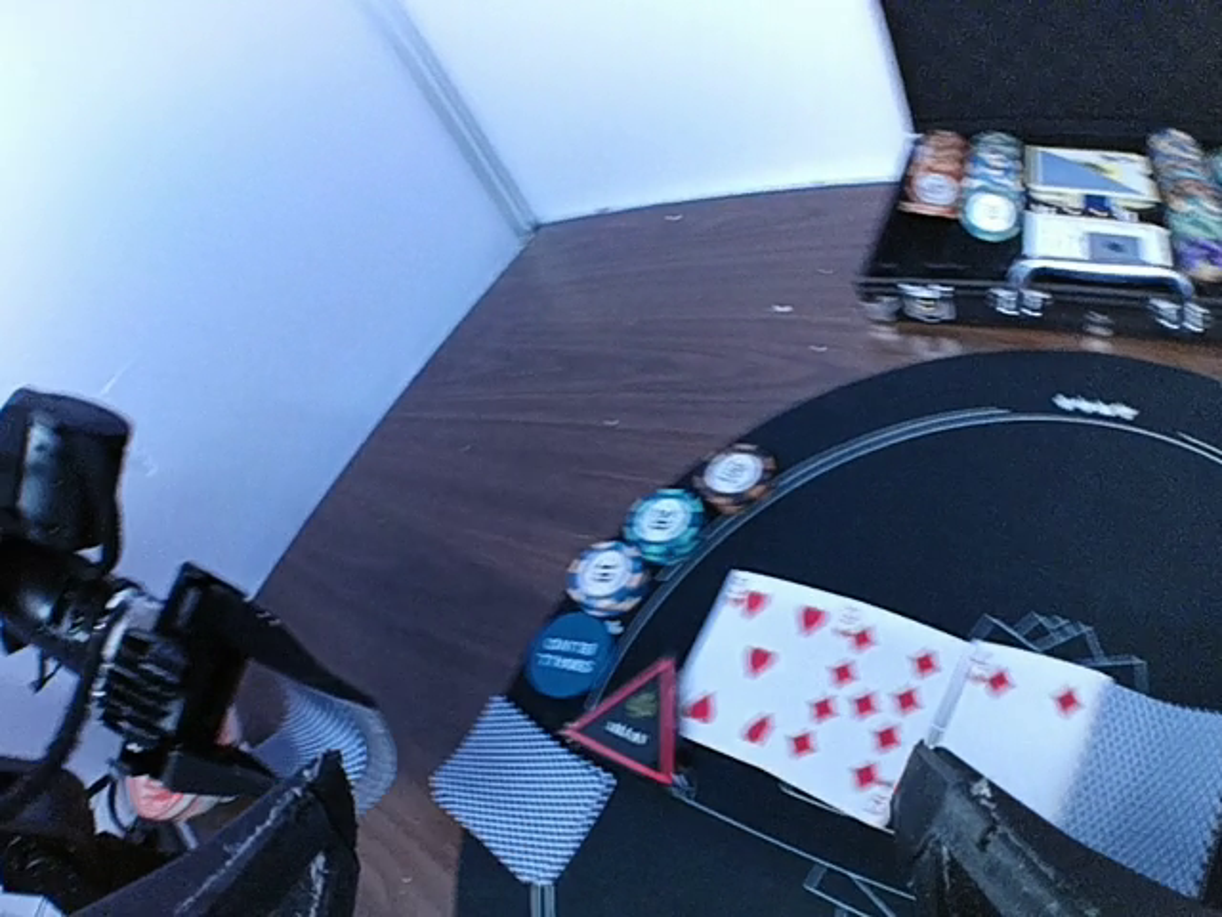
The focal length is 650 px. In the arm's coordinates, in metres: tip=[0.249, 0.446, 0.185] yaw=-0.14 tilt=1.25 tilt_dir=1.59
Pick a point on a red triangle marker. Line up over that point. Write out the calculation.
Red triangle marker: pixel (631, 726)
Where the gripper would land: (827, 888)
Error right in the picture ≈ -0.074 m
Error up in the picture ≈ 0.081 m
Picture right, in the arm's axes = (cos(yaw), sin(yaw)) = (cos(-0.14), sin(-0.14)) = (0.990, -0.140)
Picture up, in the arm's axes = (-sin(yaw), cos(yaw)) = (0.140, 0.990)
Move = error right * picture right + error up * picture up = -0.074 * (0.990, -0.140) + 0.081 * (0.140, 0.990) = (-0.062, 0.091) m
Goal = tip + move = (0.249, 0.446) + (-0.062, 0.091) = (0.187, 0.537) m
Distance to move = sqrt((-0.062)^2 + 0.091^2) = 0.110 m
Lined up to begin with (within 0.02 m)? 0.110 >= 0.02, so no
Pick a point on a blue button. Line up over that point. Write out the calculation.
Blue button: pixel (569, 654)
Where the gripper would land: (827, 888)
Error right in the picture ≈ -0.110 m
Error up in the picture ≈ 0.130 m
Picture right, in the arm's axes = (cos(yaw), sin(yaw)) = (cos(-0.14), sin(-0.14)) = (0.990, -0.140)
Picture up, in the arm's axes = (-sin(yaw), cos(yaw)) = (0.140, 0.990)
Move = error right * picture right + error up * picture up = -0.110 * (0.990, -0.140) + 0.130 * (0.140, 0.990) = (-0.091, 0.144) m
Goal = tip + move = (0.249, 0.446) + (-0.091, 0.144) = (0.158, 0.590) m
Distance to move = sqrt((-0.091)^2 + 0.144^2) = 0.170 m
Lined up to begin with (within 0.02 m)? 0.170 >= 0.02, so no
